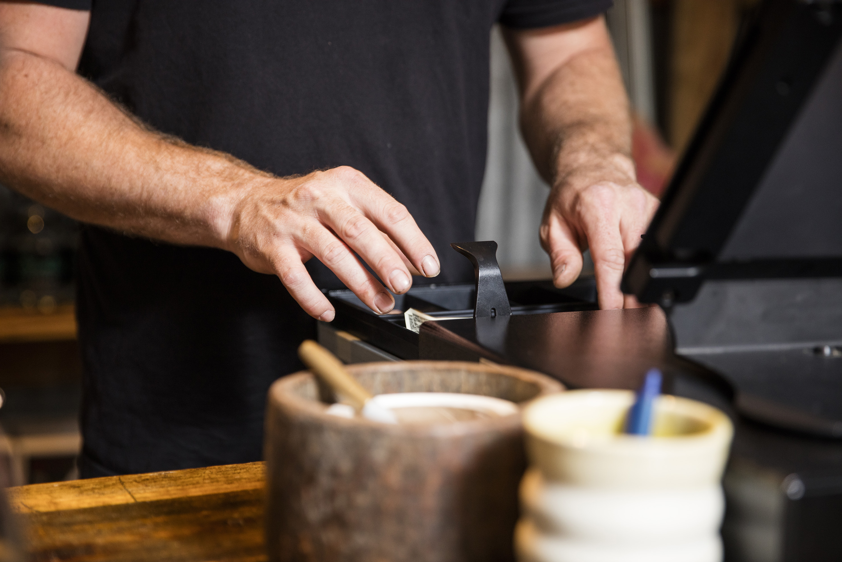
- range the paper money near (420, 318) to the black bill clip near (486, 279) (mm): 69
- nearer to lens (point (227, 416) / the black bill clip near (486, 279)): black bill clip near (486, 279)
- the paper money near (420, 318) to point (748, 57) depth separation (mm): 302
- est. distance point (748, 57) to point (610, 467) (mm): 290
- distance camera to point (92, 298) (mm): 1505
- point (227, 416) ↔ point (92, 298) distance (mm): 230
